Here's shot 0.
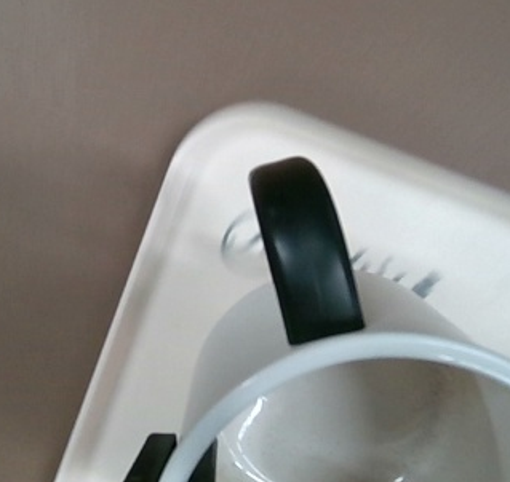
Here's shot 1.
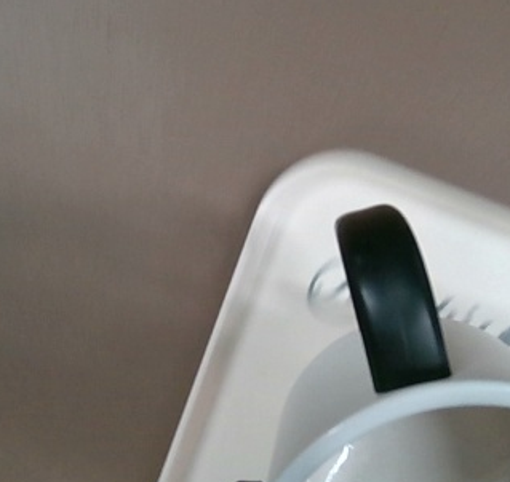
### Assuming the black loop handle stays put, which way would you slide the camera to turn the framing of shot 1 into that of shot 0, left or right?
Right

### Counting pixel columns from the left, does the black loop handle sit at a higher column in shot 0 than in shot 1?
No

